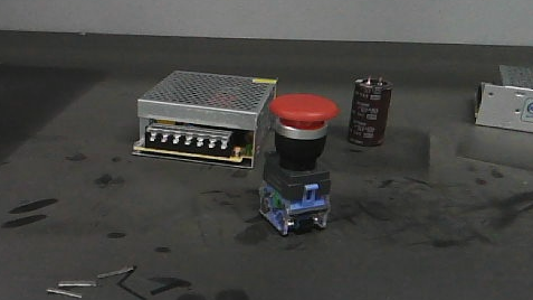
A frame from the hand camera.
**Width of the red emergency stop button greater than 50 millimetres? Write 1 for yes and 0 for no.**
0

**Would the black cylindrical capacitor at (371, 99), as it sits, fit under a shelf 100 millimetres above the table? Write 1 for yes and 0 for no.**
1

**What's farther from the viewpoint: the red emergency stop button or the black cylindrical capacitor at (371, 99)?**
the black cylindrical capacitor

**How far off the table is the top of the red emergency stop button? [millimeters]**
76 millimetres

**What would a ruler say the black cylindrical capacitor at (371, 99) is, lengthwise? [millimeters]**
53 millimetres

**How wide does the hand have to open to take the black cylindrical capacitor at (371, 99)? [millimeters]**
30 millimetres

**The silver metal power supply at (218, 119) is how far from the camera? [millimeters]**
420 millimetres

